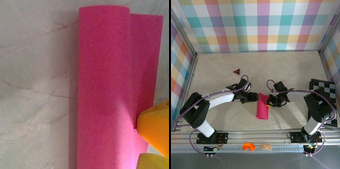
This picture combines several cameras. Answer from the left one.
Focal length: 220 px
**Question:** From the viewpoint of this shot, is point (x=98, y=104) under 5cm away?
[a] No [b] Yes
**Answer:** [a] No

